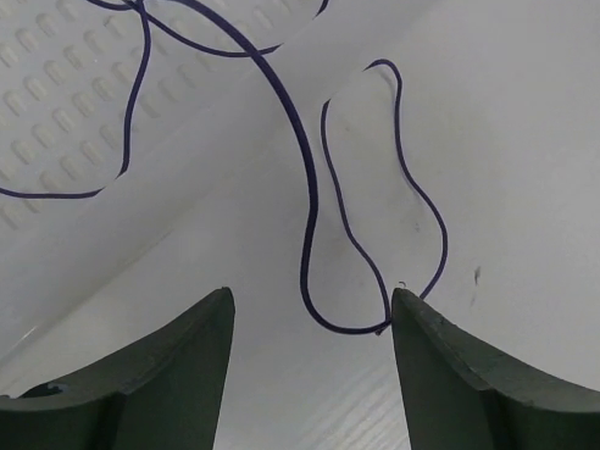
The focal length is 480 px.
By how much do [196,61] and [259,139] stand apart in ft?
0.128

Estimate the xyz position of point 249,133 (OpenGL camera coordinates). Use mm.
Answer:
(-22, 37, -198)

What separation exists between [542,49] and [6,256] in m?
0.242

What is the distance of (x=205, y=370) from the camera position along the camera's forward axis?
0.114 metres

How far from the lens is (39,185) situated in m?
0.184

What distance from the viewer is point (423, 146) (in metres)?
0.208

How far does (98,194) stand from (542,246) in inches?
7.43

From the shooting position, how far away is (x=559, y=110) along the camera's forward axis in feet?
0.712

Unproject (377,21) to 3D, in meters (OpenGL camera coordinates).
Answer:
(0.032, 0.087, -0.209)

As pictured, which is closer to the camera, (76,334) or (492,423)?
(492,423)

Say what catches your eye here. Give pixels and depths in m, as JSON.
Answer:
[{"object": "white basket", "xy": [7, 104], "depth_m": 0.185}]

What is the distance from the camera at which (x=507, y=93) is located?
21.5 centimetres

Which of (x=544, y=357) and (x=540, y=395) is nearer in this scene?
(x=540, y=395)

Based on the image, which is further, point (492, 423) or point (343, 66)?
point (343, 66)

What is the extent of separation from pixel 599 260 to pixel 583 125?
6.2 cm

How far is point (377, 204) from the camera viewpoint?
203mm

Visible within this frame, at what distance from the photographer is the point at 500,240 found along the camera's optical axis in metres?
0.208

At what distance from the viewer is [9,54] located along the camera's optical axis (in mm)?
187
